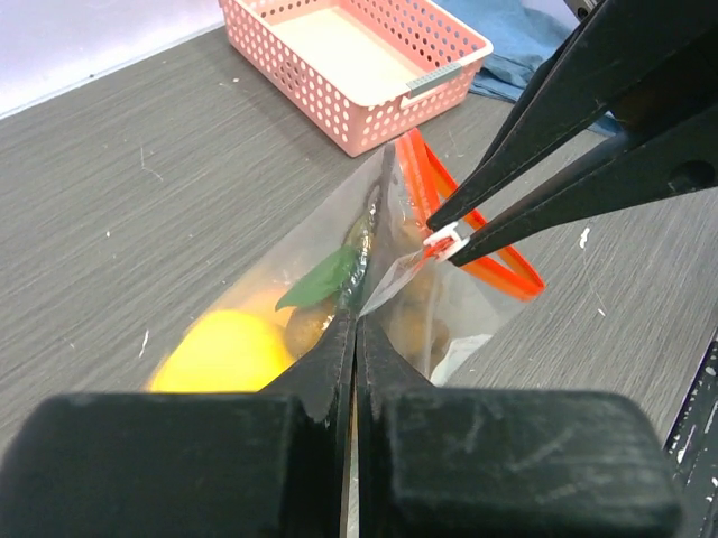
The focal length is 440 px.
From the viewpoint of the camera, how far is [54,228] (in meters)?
0.412

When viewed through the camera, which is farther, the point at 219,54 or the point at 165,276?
the point at 219,54

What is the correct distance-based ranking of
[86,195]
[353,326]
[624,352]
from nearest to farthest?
1. [353,326]
2. [624,352]
3. [86,195]

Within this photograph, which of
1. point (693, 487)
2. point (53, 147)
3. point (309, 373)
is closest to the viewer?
point (309, 373)

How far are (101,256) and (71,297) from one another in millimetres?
46

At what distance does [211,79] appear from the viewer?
551mm

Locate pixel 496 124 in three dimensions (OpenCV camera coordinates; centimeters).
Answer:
(17.6, -18.9, 56.5)

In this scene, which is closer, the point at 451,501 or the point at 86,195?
the point at 451,501

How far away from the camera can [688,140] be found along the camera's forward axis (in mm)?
101

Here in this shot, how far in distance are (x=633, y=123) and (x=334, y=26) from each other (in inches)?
24.25

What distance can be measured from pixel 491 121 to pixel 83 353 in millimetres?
519

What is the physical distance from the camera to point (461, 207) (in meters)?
0.150

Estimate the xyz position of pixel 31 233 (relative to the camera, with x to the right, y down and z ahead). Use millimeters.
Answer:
(-306, -35, 406)

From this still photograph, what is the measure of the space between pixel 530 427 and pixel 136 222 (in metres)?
0.458

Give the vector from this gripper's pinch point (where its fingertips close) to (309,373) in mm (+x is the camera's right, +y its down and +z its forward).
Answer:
(-8, 4, -58)

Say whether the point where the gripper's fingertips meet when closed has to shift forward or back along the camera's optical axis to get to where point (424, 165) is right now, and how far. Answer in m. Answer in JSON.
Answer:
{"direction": "forward", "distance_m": 0.023}

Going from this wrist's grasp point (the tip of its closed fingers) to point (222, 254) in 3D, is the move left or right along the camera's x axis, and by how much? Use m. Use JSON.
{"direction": "left", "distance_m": 0.127}

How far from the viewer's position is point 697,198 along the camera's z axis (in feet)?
1.749

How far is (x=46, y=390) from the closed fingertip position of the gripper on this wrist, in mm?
312

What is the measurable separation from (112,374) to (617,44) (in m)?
0.380

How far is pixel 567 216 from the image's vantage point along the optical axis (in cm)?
12.9

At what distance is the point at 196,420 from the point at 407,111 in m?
0.501

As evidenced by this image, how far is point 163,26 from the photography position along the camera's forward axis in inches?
22.94

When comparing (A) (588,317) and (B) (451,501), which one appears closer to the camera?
(B) (451,501)

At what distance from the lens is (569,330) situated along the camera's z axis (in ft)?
1.361

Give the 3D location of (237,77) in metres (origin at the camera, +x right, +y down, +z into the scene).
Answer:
(-0.155, -0.246, 0.556)

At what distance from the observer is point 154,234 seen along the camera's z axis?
1.379 ft
